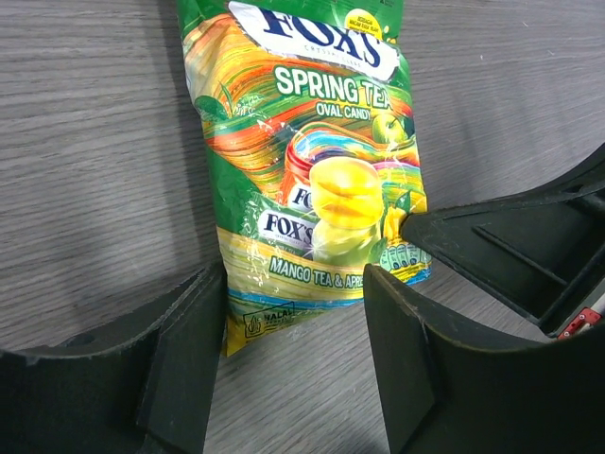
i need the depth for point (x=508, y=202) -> about 177 mm
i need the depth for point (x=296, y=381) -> about 167 mm
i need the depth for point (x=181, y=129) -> about 152 mm
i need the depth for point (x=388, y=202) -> about 183 mm
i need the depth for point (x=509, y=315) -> about 268 mm
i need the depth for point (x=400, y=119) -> about 190 mm
